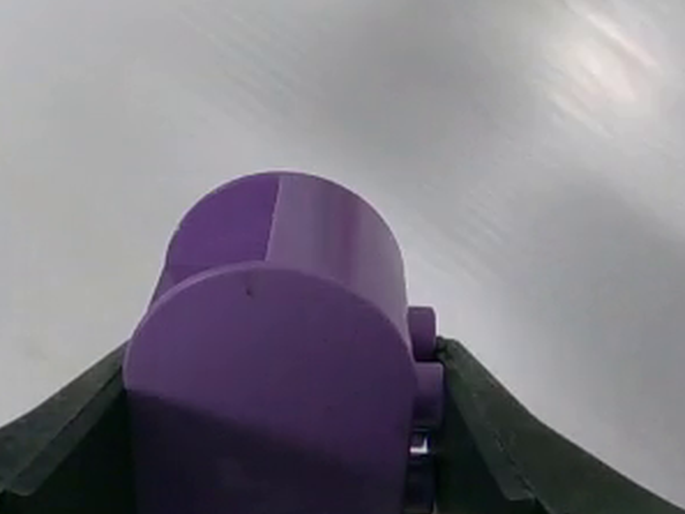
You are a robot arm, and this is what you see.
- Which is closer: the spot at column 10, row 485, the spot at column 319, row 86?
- The spot at column 10, row 485.
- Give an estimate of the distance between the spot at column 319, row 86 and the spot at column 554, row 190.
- 9.3 cm.
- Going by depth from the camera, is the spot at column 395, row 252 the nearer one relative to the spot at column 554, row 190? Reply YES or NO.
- YES.
